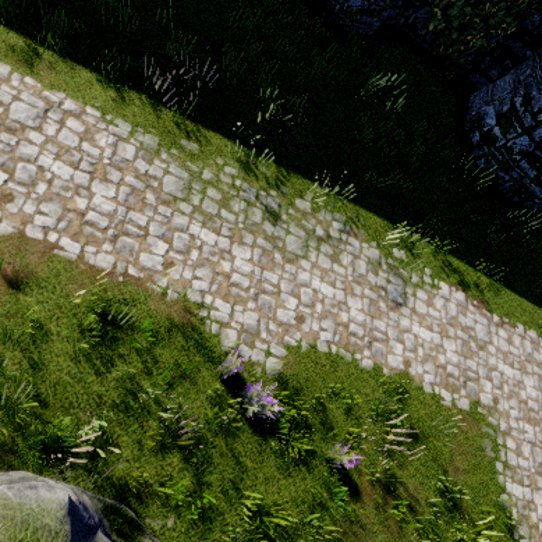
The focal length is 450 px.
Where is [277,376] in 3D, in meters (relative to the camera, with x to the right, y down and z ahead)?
(0.10, 1.93, 7.98)

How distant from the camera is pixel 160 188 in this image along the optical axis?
8270 millimetres

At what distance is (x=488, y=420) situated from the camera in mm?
10469

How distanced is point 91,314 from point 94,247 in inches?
50.0

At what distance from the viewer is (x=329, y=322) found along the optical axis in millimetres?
9132

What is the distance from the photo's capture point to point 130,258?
7.42 meters

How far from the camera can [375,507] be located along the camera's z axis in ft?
26.3

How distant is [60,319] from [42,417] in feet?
4.71

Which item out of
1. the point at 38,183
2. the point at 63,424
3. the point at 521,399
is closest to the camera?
the point at 63,424

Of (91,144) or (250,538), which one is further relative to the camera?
(91,144)

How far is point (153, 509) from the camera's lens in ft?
19.9

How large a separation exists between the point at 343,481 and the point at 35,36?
32.5 ft

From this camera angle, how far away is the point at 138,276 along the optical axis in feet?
24.2

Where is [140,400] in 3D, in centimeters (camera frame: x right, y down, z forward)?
(-202, 199, 653)

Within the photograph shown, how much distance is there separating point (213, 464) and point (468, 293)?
818 centimetres

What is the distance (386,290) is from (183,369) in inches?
212

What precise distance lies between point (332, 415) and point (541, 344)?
7.60 m

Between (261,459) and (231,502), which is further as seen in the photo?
(261,459)

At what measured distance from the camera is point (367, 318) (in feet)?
32.0

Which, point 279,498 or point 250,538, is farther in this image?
point 279,498

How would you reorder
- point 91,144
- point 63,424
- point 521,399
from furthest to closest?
1. point 521,399
2. point 91,144
3. point 63,424

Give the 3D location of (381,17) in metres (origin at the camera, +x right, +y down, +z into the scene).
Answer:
(3.12, -7.34, 13.91)

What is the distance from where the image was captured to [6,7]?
7.99 m
